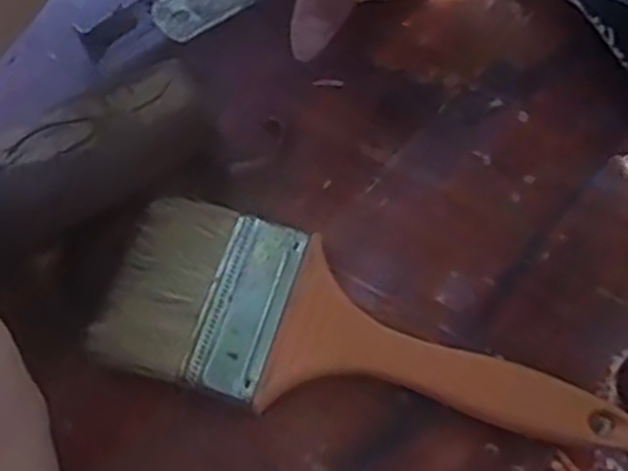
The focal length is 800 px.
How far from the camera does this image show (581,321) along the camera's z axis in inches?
12.06

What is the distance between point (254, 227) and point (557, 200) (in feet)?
0.387

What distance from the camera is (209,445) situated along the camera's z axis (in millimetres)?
284

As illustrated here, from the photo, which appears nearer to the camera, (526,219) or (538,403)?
(538,403)

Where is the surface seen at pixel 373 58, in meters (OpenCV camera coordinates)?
(0.025, -0.074, 0.341)

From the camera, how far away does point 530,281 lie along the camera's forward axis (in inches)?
12.23

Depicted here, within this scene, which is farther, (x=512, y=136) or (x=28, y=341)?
(x=512, y=136)

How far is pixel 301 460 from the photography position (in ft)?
0.930

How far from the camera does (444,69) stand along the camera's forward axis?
1.119ft

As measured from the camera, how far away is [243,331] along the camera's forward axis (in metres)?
0.287

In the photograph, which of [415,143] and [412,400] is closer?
[412,400]

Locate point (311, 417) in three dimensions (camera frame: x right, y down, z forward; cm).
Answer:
(-0.1, 6.5, 28.8)

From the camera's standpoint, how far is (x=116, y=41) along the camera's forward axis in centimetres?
33.9

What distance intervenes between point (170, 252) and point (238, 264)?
26 millimetres

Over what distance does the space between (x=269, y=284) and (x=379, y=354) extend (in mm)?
46

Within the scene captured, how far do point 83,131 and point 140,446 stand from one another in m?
0.116

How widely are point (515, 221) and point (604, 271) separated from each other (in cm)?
3.6

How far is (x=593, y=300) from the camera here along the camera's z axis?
309 millimetres

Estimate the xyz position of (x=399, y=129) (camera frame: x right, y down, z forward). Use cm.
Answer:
(3.4, -4.3, 33.1)

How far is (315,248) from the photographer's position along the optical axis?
0.985ft

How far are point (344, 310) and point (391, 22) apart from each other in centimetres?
13.2
